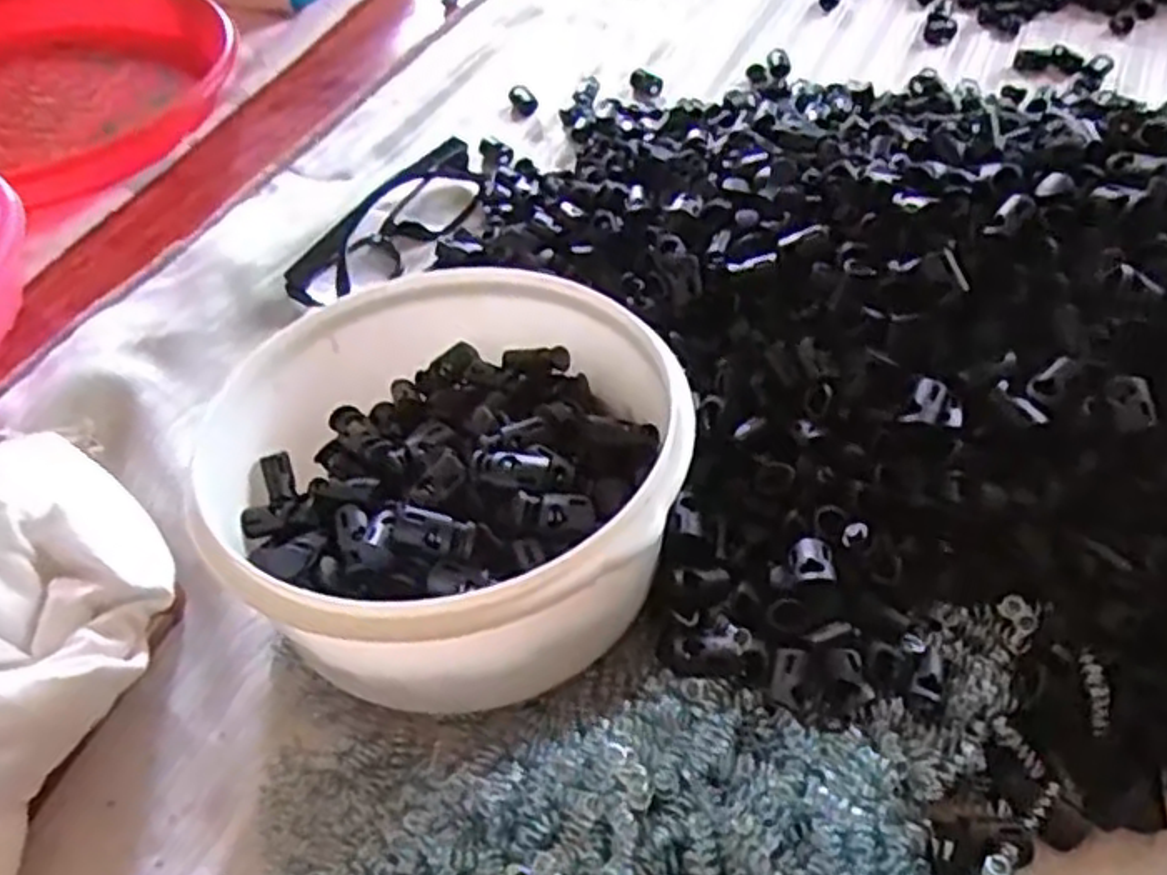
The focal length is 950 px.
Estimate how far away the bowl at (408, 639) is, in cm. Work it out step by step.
Edge pixels: (184, 491), (680, 491)
Real span ≈ 17.6 cm
Apparent span = 680 - 184 = 496 px
Depth = focal length · real span / apparent span = 950 · 17.6 / 496 = 33.7 cm
